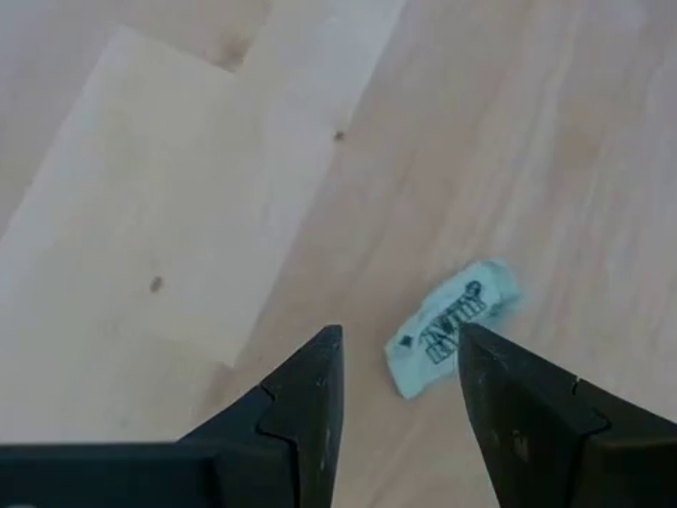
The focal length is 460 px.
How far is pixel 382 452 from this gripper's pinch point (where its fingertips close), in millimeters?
69

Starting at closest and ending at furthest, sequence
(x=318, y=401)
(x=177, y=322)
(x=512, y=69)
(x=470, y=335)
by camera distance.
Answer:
1. (x=318, y=401)
2. (x=470, y=335)
3. (x=177, y=322)
4. (x=512, y=69)

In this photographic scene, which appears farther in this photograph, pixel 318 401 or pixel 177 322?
pixel 177 322

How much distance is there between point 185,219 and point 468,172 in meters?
0.107

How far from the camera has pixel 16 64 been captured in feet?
0.557

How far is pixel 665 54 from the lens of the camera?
0.187m

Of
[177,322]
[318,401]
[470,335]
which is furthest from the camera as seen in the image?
[177,322]

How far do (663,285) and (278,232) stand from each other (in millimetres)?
150

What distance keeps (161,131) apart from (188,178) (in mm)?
20

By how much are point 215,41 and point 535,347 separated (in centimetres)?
16.6

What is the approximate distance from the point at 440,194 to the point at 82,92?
13.7 cm

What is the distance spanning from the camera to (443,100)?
0.582 ft

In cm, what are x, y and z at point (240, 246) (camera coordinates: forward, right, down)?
(16.5, -3.5, -0.3)

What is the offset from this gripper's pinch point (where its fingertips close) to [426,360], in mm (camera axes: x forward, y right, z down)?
(49, 16, 17)

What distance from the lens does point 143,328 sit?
15.9 centimetres

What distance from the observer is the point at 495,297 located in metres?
0.164

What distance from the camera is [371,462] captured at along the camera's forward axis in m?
0.157

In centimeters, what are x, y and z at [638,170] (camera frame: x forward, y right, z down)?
(17.8, 12.1, -3.4)

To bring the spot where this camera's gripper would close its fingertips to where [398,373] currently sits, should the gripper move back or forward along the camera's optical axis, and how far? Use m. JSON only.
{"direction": "forward", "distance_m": 0.048}

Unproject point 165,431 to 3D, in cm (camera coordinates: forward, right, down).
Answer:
(15.4, -5.8, 5.9)

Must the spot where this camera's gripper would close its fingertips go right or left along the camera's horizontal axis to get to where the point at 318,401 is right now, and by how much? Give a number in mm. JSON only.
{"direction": "left", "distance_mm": 18}

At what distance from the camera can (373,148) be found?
0.173m

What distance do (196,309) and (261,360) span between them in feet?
0.094

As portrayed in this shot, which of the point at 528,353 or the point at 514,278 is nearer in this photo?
the point at 528,353

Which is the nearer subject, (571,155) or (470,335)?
(470,335)

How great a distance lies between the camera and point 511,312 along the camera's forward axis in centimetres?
16.7

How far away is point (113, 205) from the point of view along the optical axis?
6.47 inches
